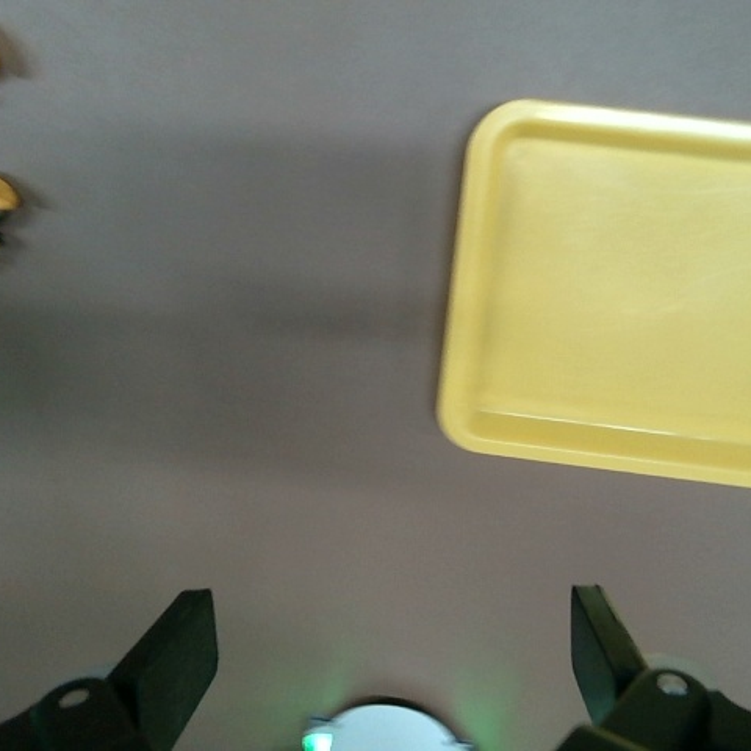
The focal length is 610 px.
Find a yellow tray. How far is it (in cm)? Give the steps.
Position in the image: (692, 298)
Edges: (670, 475), (711, 121)
Apparent size = sqrt((711 - 670)**2 + (475 - 121)**2) = 356 px
Physical size ~ 26.3 cm
Distance from the camera = focal length * physical size / apparent size = 610 * 26.3 / 356 = 45.1 cm
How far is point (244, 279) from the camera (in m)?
0.478
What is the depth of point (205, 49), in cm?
41.3
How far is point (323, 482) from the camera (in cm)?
55.0
